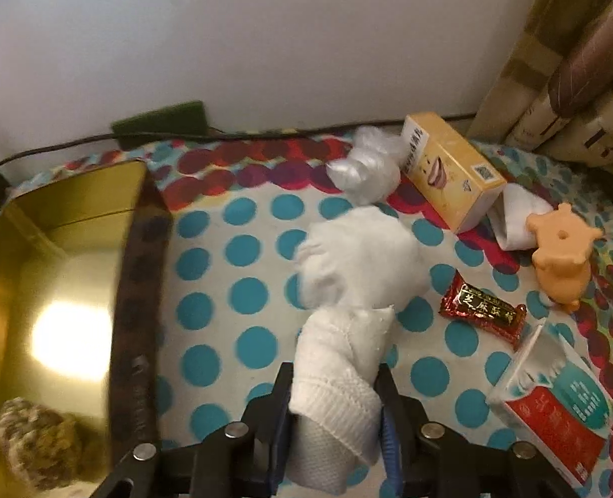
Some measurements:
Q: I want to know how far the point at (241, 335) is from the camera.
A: 16.8 cm from the camera.
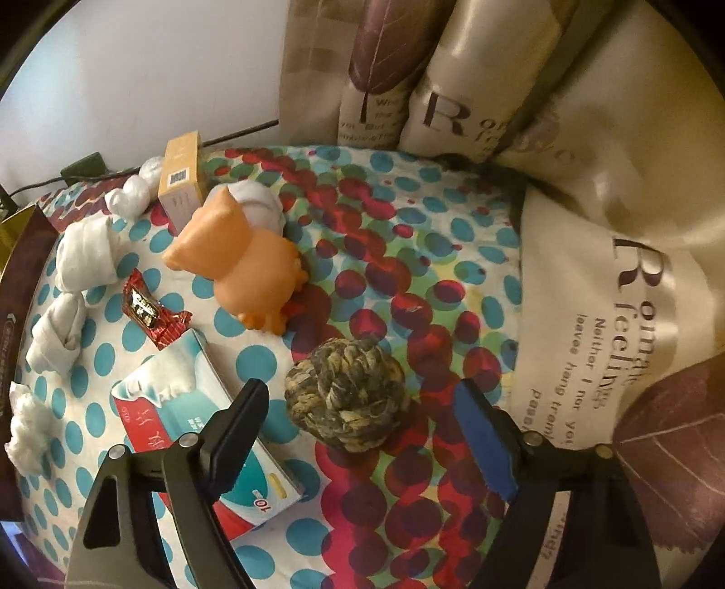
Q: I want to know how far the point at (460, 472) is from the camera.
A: 13.5 cm from the camera.
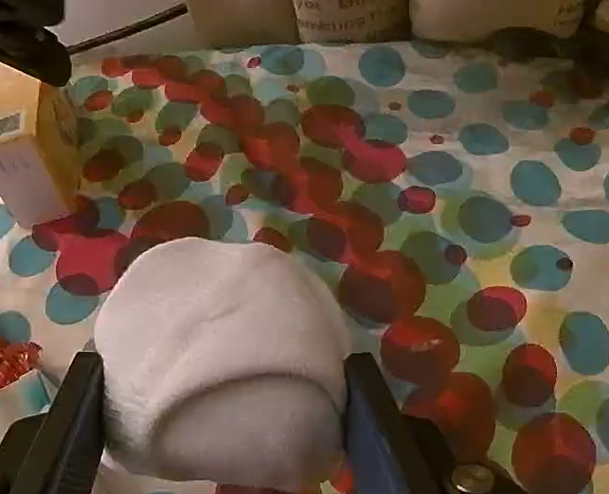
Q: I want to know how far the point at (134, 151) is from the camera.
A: 27.3 cm from the camera.
